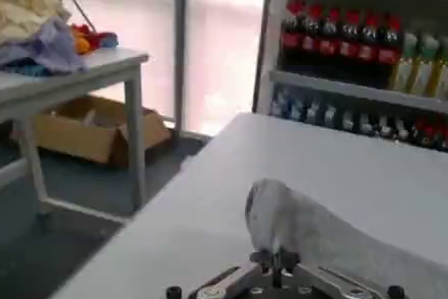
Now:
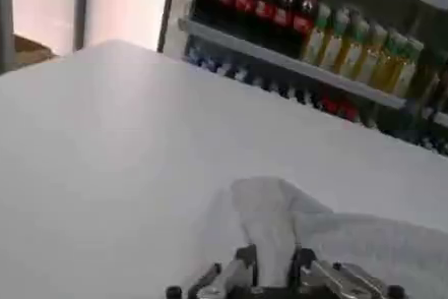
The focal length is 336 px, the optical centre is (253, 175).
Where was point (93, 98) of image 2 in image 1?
[247, 173]
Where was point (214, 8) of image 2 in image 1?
[300, 56]
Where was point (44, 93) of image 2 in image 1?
[214, 175]
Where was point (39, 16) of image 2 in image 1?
[147, 86]
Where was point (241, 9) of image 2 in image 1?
[325, 53]
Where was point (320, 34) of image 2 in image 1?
[408, 61]
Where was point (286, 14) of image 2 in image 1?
[371, 49]
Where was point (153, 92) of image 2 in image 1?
[287, 158]
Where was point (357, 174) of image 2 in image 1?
out of view
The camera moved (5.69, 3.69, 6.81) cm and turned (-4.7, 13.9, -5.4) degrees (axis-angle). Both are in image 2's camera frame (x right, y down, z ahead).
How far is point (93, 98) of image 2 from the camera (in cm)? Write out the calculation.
Same point in image 1: (247, 173)
Lens distortion: small
With the camera's turn undone = (247, 173) rotated by (4.7, -13.9, 5.4) degrees = (165, 140)
Parallax in x = 165 - 93 = 72 px
Pixels from centre = 165 - 253 = -88 px
Depth = (focal length * move right - pixels from centre * move ahead) / parallax = (336 * 5.69 - (-88) * 6.81) / 72 = (1911.84 - (-599.28)) / 72 = 2511.12 / 72 = 34.9 cm
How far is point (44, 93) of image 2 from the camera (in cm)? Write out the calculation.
Same point in image 1: (214, 175)
Lens distortion: small
With the camera's turn undone = (214, 175) rotated by (4.7, -13.9, 5.4) degrees = (129, 138)
Parallax in x = 129 - 44 = 85 px
Pixels from centre = 129 - 253 = -124 px
Depth = (focal length * move right - pixels from centre * move ahead) / parallax = (336 * 5.69 - (-124) * 6.81) / 85 = (1911.84 - (-844.44)) / 85 = 2756.28 / 85 = 32.4 cm
